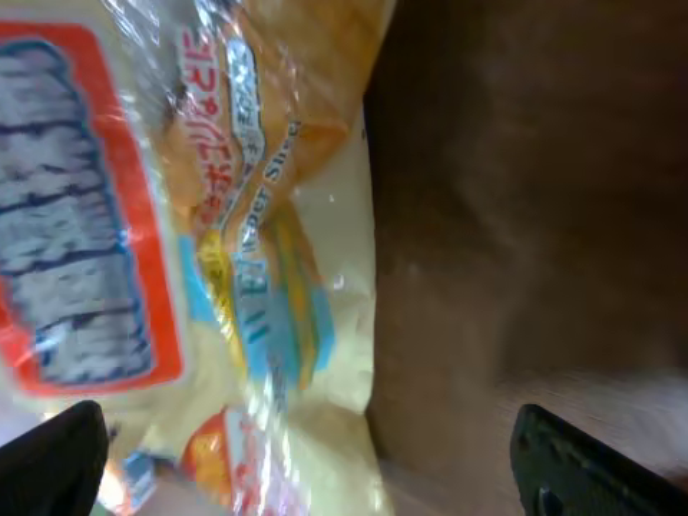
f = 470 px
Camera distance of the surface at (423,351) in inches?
4.8 in

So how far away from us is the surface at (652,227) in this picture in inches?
3.3 in

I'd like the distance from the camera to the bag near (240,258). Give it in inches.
3.8 in

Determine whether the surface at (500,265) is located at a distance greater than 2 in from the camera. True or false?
true

